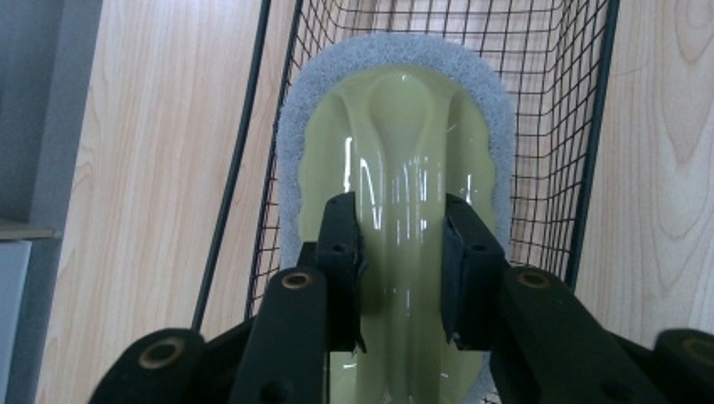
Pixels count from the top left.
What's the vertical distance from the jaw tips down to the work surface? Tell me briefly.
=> The tool tip's height over the work surface is 13.6 cm.
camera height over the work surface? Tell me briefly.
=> The camera is 24.7 cm above the work surface.
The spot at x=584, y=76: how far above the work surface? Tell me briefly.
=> The spot at x=584, y=76 is 0.0 cm above the work surface.
